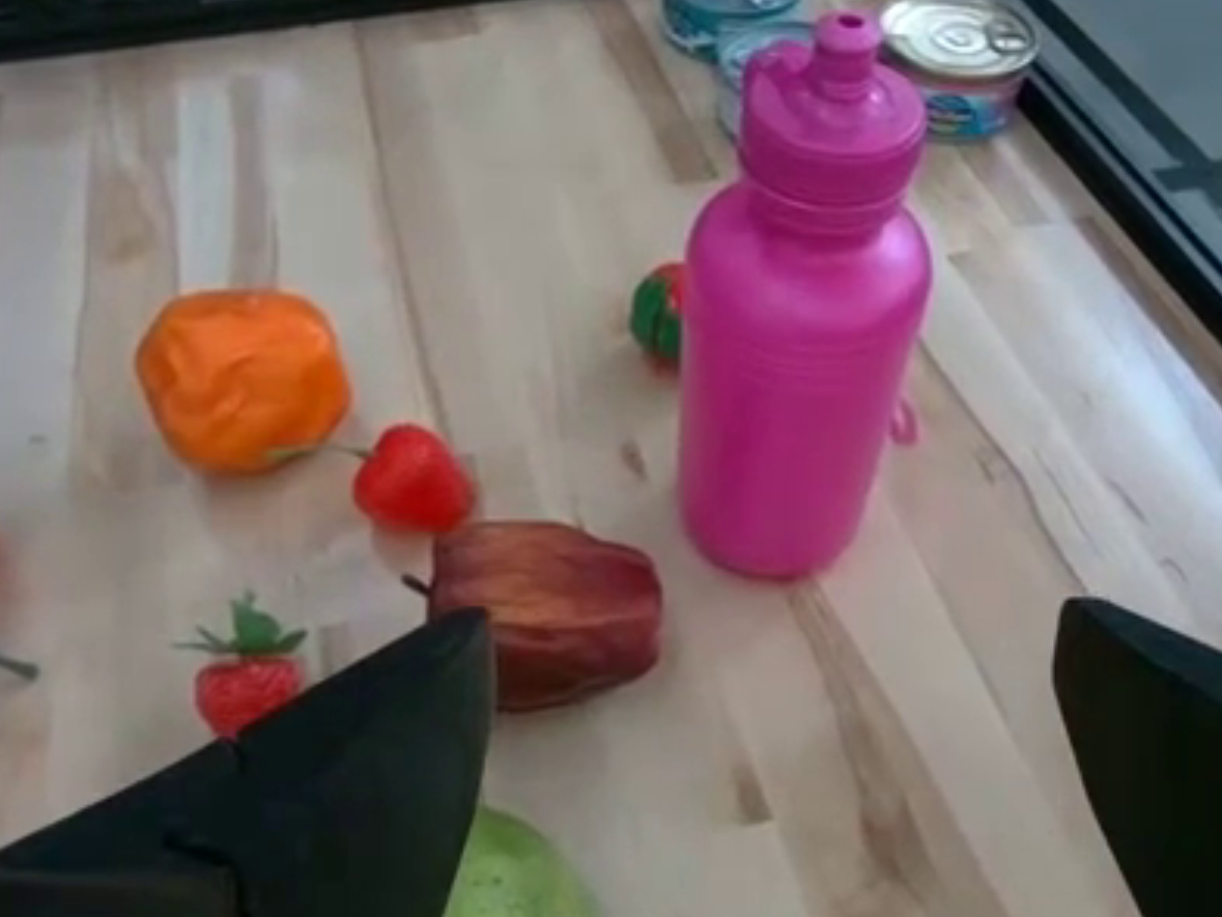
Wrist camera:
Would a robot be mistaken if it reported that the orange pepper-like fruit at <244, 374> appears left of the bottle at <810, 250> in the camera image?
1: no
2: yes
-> 1: no
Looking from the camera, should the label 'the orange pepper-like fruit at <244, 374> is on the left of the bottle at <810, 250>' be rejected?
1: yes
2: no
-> 2: no
